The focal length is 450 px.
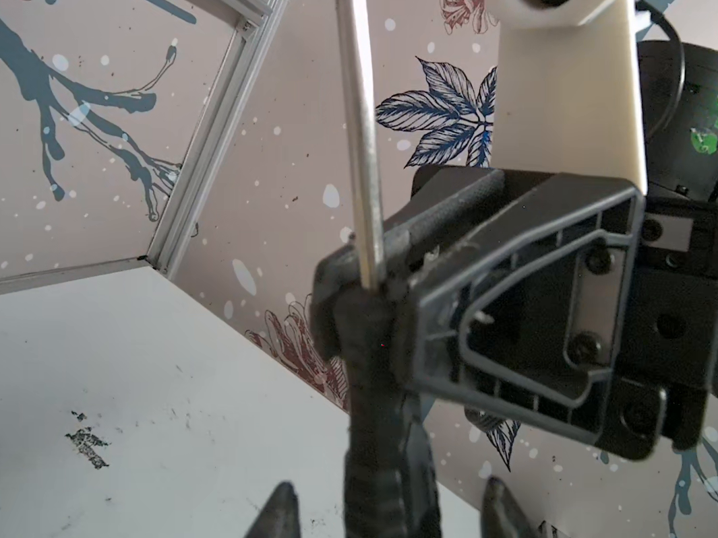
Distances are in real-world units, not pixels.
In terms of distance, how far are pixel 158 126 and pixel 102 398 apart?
366mm

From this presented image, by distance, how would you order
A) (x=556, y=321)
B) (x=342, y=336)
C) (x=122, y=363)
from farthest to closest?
(x=122, y=363)
(x=556, y=321)
(x=342, y=336)

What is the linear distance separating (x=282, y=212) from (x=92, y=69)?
304 millimetres

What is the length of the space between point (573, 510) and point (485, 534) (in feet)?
2.303

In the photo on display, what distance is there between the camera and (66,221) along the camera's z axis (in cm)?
62.9

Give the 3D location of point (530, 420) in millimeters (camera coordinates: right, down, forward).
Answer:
(39, 32, 104)

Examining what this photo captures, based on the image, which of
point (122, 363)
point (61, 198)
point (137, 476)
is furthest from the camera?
point (61, 198)

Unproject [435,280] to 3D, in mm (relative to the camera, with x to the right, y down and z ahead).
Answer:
(13, 2, 77)

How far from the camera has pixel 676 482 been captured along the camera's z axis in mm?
609

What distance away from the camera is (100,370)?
1.697 ft

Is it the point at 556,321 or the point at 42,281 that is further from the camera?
the point at 42,281

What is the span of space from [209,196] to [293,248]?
175mm

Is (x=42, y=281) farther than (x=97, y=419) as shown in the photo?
Yes

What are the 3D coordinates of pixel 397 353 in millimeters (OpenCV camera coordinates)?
(7, 13, 75)

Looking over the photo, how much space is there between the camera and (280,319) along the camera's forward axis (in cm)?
77.0

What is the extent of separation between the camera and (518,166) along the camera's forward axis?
146 millimetres

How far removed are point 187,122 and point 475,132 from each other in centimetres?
44.2

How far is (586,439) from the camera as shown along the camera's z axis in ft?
0.385

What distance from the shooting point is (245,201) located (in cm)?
75.9

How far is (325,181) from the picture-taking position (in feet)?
2.306

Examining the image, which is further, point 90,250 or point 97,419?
point 90,250

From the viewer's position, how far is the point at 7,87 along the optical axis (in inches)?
18.97

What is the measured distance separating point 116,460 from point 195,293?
40.7 centimetres
